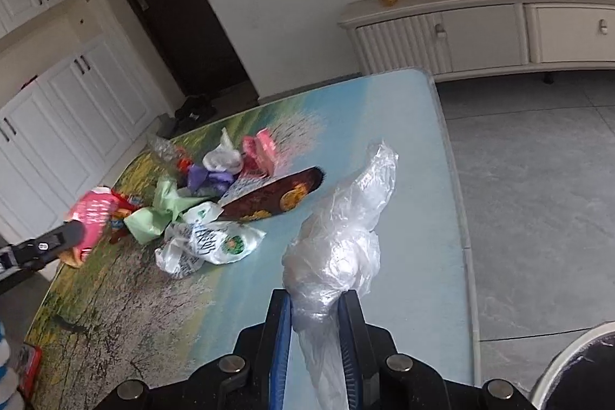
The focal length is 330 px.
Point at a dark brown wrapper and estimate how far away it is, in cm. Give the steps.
Position in the image: (276, 199)
Opposite edges: (267, 183), (278, 214)
Size in pixels = √((278 − 267)² + (214 − 183)²) = 33 px
Physical size ≈ 3.0 cm
Distance from the camera = focal length × physical size / size in pixels = 330 × 3.0 / 33 = 30.0 cm
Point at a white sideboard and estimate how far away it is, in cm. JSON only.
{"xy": [535, 29], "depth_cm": 79.4}
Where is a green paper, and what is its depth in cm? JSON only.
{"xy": [157, 213], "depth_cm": 34.3}
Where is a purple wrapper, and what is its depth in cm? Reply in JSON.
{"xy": [211, 178], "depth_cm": 34.3}
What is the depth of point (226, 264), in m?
0.287
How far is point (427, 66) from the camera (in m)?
1.021
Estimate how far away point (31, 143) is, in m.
1.369
